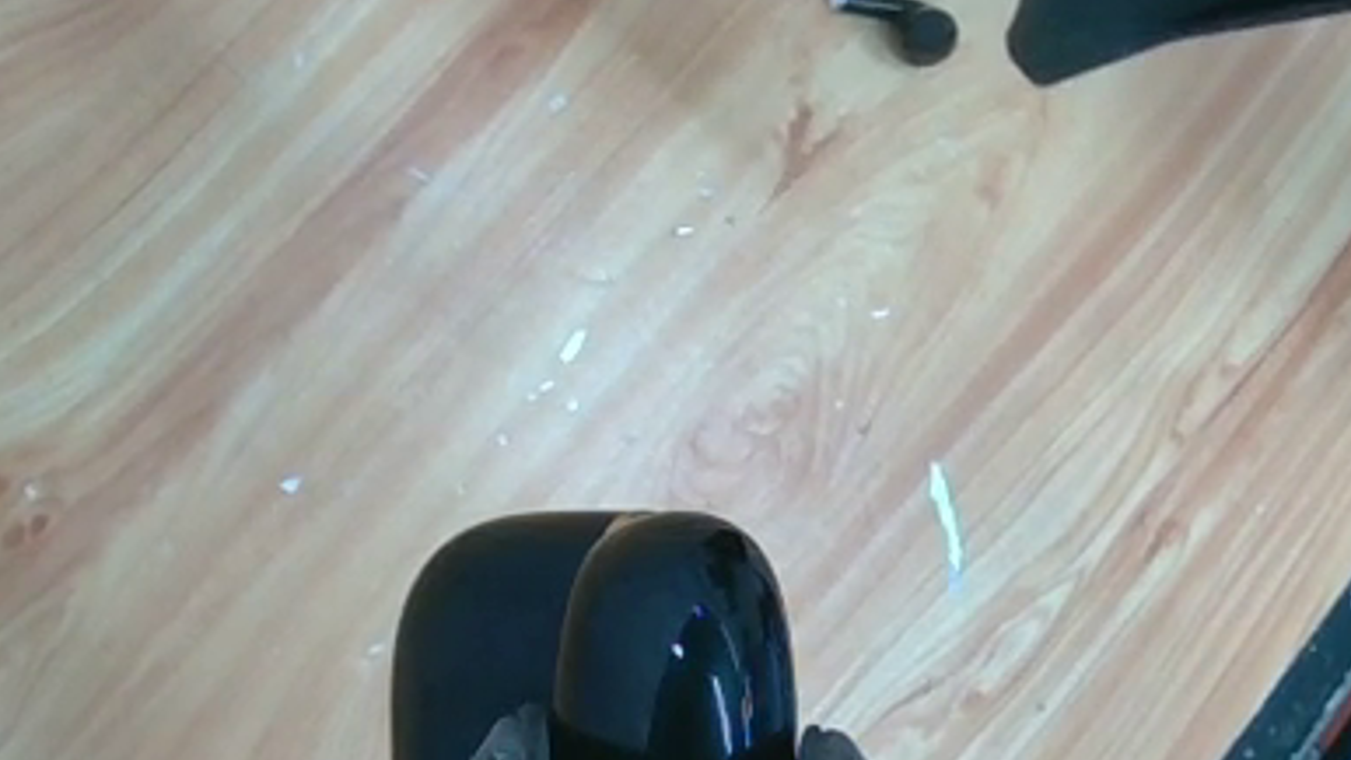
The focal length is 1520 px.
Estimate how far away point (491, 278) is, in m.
0.336
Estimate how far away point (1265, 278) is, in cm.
41.6
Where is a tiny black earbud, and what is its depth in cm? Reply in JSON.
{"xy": [922, 22], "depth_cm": 36.5}
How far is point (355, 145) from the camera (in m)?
0.323
